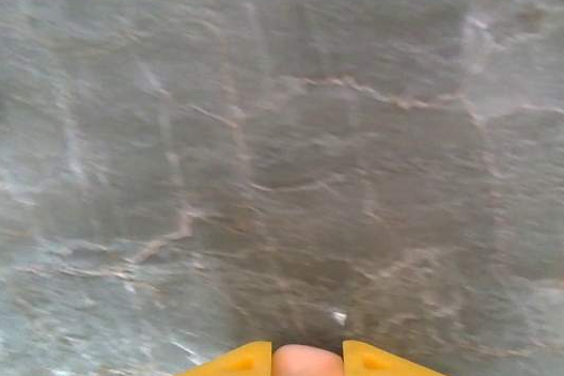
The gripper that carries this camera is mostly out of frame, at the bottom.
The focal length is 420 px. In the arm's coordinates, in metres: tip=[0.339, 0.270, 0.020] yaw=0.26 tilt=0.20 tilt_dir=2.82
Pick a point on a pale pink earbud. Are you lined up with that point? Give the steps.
Pale pink earbud: at (306, 372)
Spot straight below the gripper: (311, 361)
Gap right in the picture ≈ 0.001 m
Gap up in the picture ≈ 0.002 m
Picture right, in the arm's axes = (cos(yaw), sin(yaw)) = (cos(0.26), sin(0.26)) = (0.966, 0.257)
Picture up, in the arm's axes = (-sin(yaw), cos(yaw)) = (-0.257, 0.966)
Move = gap right * picture right + gap up * picture up = 0.001 * (0.966, 0.257) + 0.002 * (-0.257, 0.966) = (0.000, 0.002) m
New position = tip + move = (0.339, 0.270) + (0.000, 0.002) = (0.339, 0.272) m
Length of the move = sqrt(0.000^2 + 0.002^2) = 0.002 m
Lined up (within 0.02 m)? 0.002 < 0.02, so yes
